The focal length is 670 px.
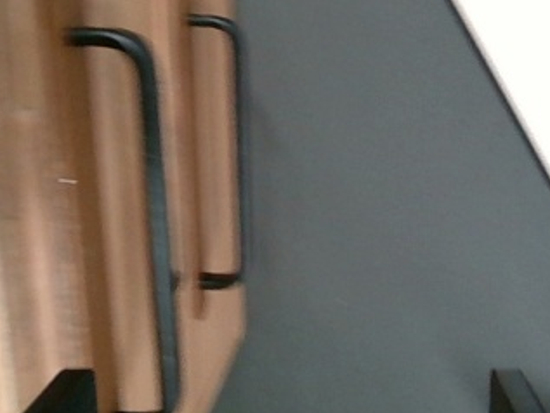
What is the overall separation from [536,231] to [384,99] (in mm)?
161

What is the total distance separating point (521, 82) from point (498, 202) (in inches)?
3.79

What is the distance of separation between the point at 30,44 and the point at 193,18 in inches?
7.03

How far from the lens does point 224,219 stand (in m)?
0.469

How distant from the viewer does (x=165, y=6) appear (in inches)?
14.01

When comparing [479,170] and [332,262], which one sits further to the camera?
[332,262]

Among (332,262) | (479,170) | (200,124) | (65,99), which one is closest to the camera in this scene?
(65,99)

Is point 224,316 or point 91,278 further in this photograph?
point 224,316

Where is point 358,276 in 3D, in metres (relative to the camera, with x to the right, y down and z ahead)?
(0.070, 0.058, 0.558)

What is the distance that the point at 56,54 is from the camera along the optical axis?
24.4 centimetres

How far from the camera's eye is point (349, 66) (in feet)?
1.664

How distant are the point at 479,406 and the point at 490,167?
0.211 meters

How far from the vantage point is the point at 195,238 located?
0.410 meters

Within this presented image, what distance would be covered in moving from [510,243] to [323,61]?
20.8cm

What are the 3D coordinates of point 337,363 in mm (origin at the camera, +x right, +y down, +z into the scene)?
(54, 134, 585)

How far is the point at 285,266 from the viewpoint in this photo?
0.567 m

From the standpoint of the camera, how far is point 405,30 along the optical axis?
0.492 metres

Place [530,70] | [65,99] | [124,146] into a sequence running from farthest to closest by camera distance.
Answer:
[530,70], [124,146], [65,99]

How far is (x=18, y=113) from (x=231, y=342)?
1.128 feet

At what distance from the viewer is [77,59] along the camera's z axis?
0.260 meters

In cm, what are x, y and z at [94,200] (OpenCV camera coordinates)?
(-7.2, -0.3, 27.6)

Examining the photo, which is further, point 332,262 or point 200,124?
point 332,262

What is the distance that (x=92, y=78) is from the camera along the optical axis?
0.273 metres
